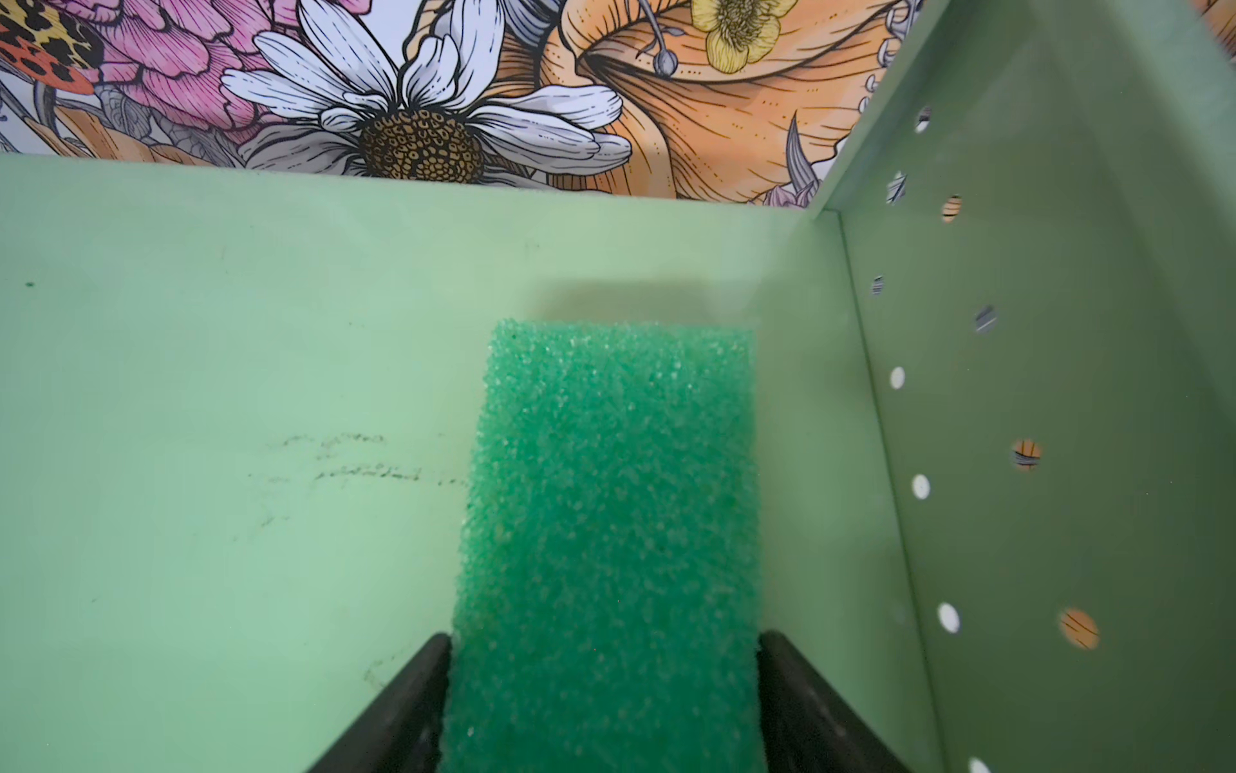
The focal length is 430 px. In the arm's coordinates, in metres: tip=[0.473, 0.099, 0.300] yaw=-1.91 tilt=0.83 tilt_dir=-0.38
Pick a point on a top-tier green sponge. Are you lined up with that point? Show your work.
Top-tier green sponge: pixel (609, 522)
Spot straight below the gripper: (600, 657)
Error right in the picture: about 0.002 m
Error up in the picture: about 0.025 m
Picture right, in the arm's axes = (cos(yaw), sin(yaw)) = (cos(-1.91), sin(-1.91)) = (-0.333, -0.943)
Picture up, in the arm's axes = (-sin(yaw), cos(yaw)) = (0.943, -0.333)
Move = error right * picture right + error up * picture up = 0.002 * (-0.333, -0.943) + 0.025 * (0.943, -0.333) = (0.023, -0.010) m
New position = tip + move = (0.473, 0.099) + (0.023, -0.010) = (0.496, 0.089) m
Distance to move = sqrt(0.023^2 + (-0.010)^2) = 0.025 m
Lined up (within 0.02 m)? 0.025 >= 0.02, so no
